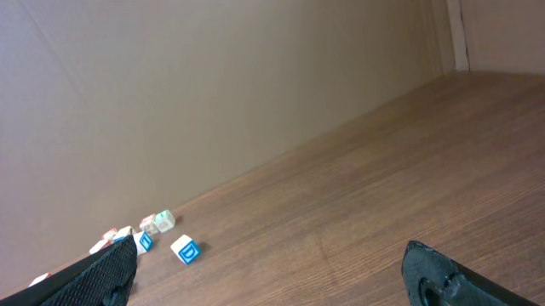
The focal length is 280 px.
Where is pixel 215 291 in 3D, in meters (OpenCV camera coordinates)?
(-0.073, 0.184, 0.365)

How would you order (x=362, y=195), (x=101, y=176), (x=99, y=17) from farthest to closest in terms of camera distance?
(x=101, y=176)
(x=99, y=17)
(x=362, y=195)

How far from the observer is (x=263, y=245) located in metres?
0.404

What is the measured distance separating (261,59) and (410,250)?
54.6 cm

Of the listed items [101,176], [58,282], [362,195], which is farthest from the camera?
[101,176]

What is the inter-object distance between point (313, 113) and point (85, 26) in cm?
48.5

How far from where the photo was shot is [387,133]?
1.759 ft

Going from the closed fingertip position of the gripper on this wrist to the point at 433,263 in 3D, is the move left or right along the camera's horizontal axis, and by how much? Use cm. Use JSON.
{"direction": "right", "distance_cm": 4.7}

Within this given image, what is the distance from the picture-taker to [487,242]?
0.267 meters

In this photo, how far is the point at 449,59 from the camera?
0.661 meters

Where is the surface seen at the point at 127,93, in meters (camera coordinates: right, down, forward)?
(-0.288, -0.120, 0.554)

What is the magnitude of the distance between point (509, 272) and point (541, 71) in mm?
456

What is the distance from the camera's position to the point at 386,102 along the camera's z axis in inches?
26.28

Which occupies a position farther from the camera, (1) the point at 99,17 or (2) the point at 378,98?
(2) the point at 378,98

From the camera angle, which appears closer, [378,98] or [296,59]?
[296,59]

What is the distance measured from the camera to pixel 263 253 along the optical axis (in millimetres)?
389

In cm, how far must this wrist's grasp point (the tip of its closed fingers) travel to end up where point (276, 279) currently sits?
27.4

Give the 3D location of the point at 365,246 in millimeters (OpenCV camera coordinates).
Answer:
(113, 111, 326)

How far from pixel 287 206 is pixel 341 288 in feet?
0.609

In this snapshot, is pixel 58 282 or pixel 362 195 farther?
pixel 362 195

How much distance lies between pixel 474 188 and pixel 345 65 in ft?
1.259

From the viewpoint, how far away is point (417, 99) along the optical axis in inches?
24.01

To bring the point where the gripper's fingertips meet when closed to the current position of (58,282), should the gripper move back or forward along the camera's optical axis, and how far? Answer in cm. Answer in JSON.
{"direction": "back", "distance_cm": 3.2}

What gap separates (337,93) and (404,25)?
20.9 centimetres

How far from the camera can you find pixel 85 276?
0.069 m

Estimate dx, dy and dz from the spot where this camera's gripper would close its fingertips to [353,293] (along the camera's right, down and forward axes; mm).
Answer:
(86, 110, 185)

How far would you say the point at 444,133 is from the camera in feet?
1.501
